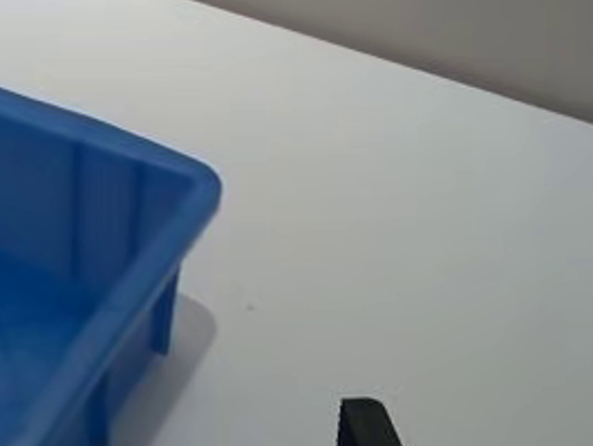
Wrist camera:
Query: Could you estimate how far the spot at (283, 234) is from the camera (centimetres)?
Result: 38.0 cm
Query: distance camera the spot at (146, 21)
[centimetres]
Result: 49.3 cm
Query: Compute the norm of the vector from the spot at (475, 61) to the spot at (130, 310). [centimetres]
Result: 35.0 cm
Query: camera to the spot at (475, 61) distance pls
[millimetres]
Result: 531 mm
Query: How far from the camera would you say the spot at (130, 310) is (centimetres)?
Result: 23.5 cm
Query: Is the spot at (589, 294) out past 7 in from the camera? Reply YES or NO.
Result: YES
